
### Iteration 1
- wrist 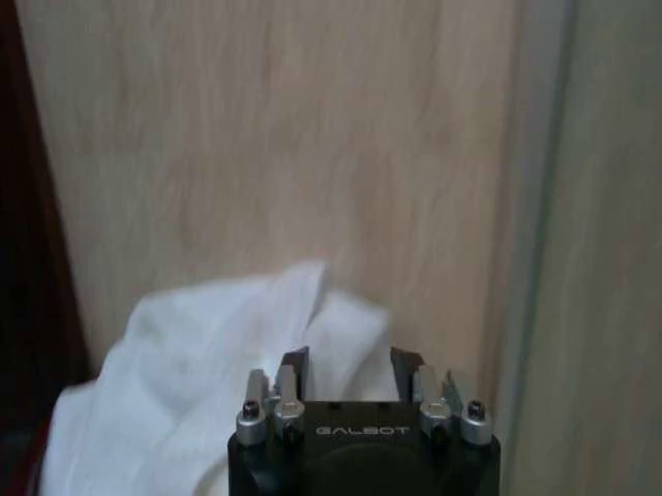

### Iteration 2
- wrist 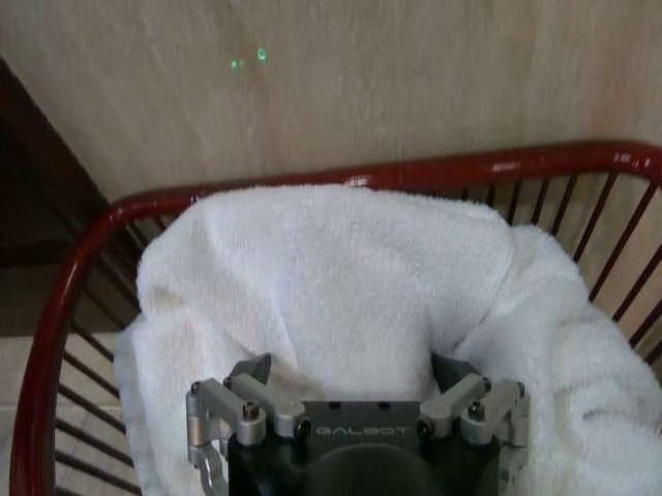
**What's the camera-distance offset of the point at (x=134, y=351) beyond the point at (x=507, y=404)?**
The additional distance from the camera to the point at (x=134, y=351), beyond the point at (x=507, y=404), is 7.7cm.

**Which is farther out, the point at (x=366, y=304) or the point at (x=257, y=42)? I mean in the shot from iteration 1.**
Of the point at (x=366, y=304) and the point at (x=257, y=42), the more remote from the camera is the point at (x=366, y=304).

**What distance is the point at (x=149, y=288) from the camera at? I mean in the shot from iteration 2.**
The point at (x=149, y=288) is at a depth of 21.8cm.

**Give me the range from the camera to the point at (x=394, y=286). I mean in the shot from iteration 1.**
The distance between the lens and the point at (x=394, y=286) is 41.0cm.

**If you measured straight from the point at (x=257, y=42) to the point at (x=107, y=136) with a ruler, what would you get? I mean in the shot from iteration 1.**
The segment joining the point at (x=257, y=42) and the point at (x=107, y=136) has a length of 19.1cm.

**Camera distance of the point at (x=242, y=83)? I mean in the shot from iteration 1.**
From where the picture was taken, the point at (x=242, y=83) is about 36.1cm away.

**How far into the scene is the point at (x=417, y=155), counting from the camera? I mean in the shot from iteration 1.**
The point at (x=417, y=155) is at a depth of 37.6cm.

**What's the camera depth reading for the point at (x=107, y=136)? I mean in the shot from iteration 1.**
Looking through the camera, the point at (x=107, y=136) is about 37.6cm away.

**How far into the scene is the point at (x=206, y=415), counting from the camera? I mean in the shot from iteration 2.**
Seen from the camera, the point at (x=206, y=415) lies at a depth of 14.2cm.

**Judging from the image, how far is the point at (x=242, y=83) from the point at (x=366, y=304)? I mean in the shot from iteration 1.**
The point at (x=242, y=83) and the point at (x=366, y=304) sit about 23.9cm from each other.

